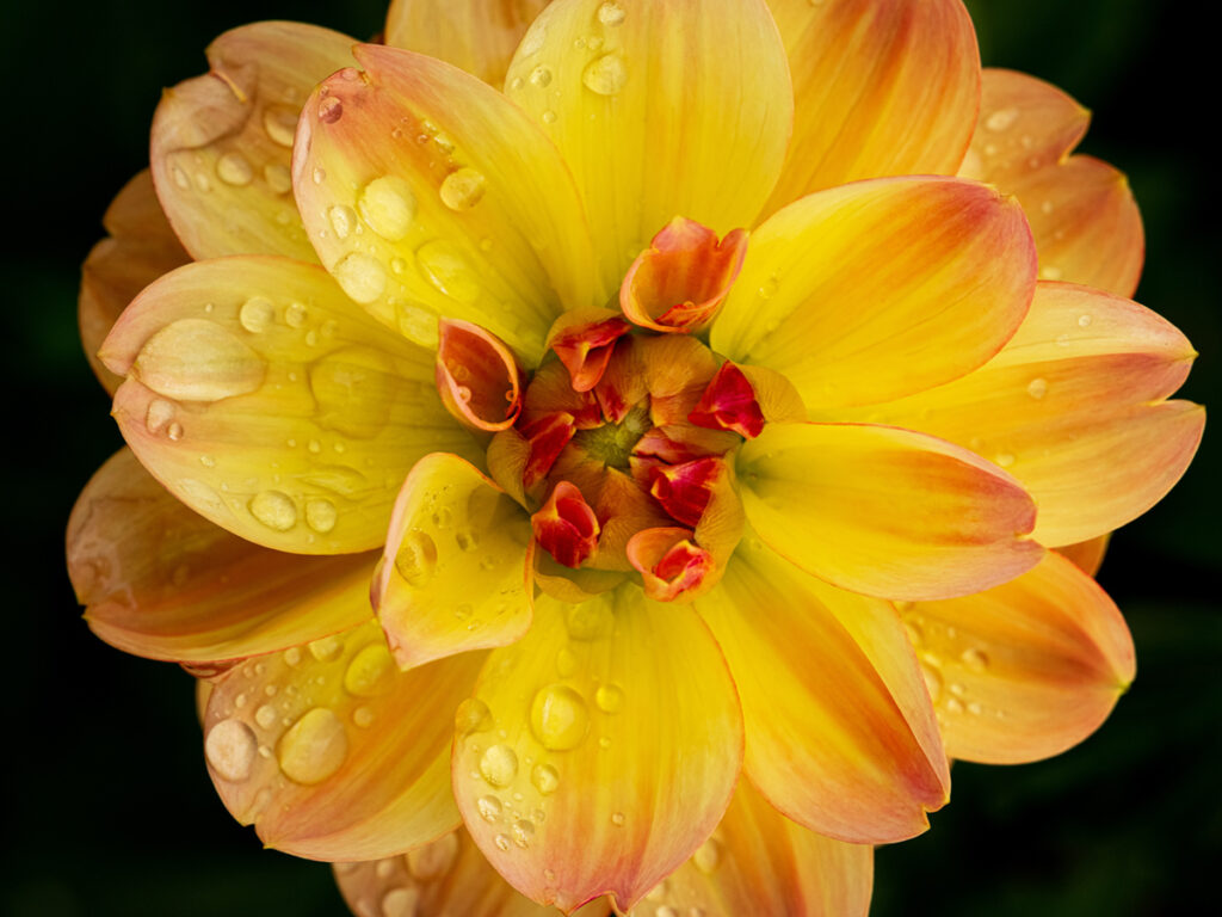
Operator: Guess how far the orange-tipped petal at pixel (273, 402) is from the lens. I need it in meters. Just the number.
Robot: 0.118
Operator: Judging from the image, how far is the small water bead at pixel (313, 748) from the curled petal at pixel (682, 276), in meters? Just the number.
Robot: 0.041
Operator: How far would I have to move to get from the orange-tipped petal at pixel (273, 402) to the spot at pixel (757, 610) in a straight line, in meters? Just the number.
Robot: 0.036
